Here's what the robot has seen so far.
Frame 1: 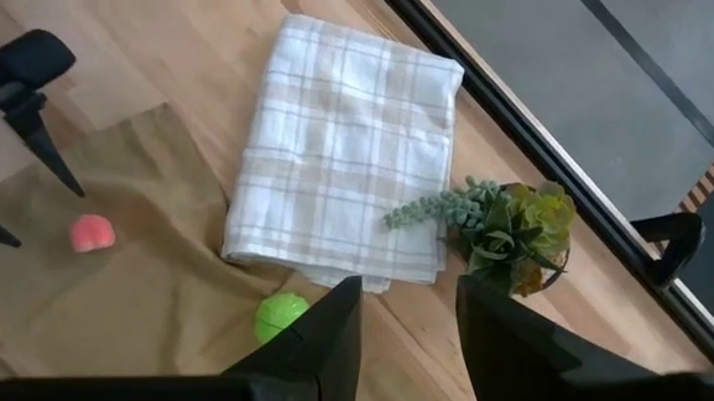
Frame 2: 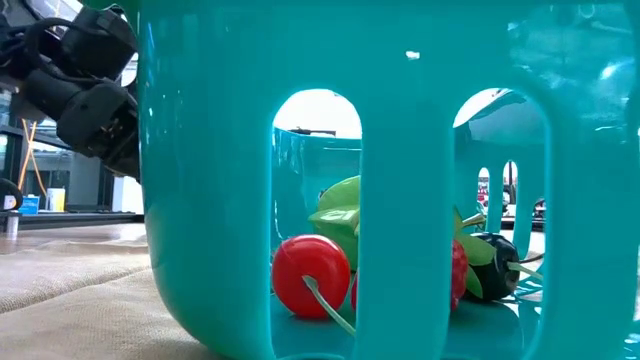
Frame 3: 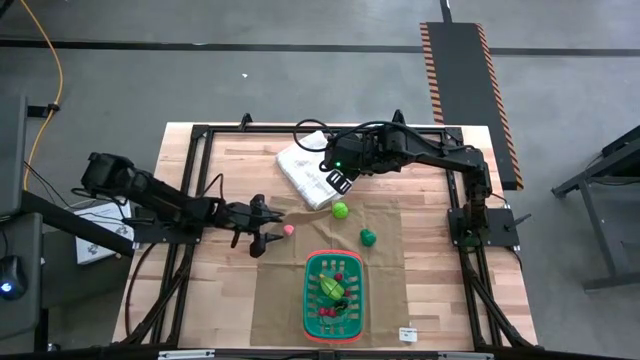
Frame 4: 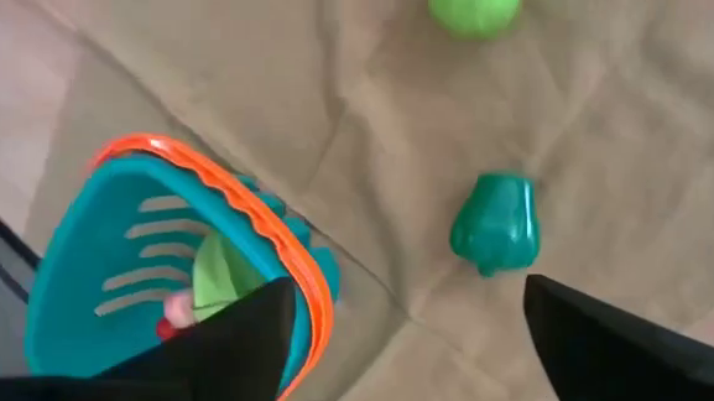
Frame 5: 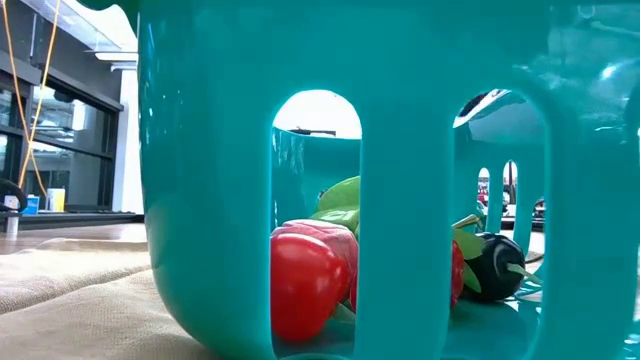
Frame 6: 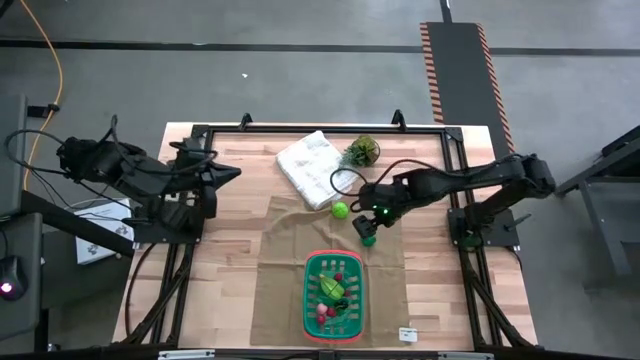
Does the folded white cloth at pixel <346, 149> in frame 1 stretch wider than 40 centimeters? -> No.
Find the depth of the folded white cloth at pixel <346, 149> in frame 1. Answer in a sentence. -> I'd estimate 38.9 centimeters.
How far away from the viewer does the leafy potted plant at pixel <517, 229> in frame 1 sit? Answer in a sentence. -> Its depth is about 33.6 centimeters.
